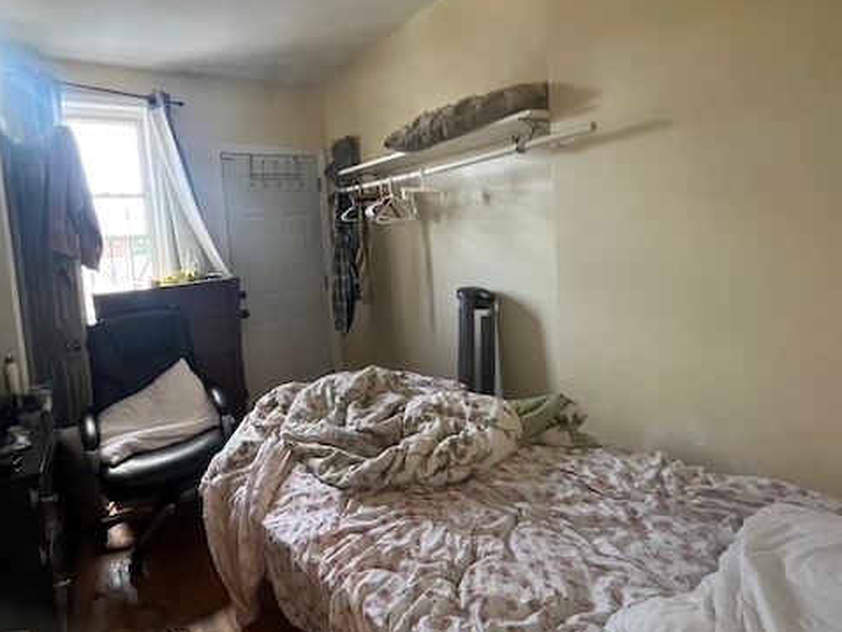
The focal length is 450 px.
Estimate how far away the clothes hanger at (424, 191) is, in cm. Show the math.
Opposite edges: (408, 216), (446, 194)
True size ≈ 27.4 cm
Apparent size = sqrt((446 - 408)^2 + (216 - 194)^2) = 44 px
Distance = focal length * true size / apparent size = 450 * 27.4 / 44 = 280.2 cm
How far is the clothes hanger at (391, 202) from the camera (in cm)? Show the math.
Opposite edges: (365, 211), (417, 211)
True size ≈ 34.0 cm
Apparent size = 417 - 365 = 52 px
Distance = focal length * true size / apparent size = 450 * 34.0 / 52 = 294.2 cm
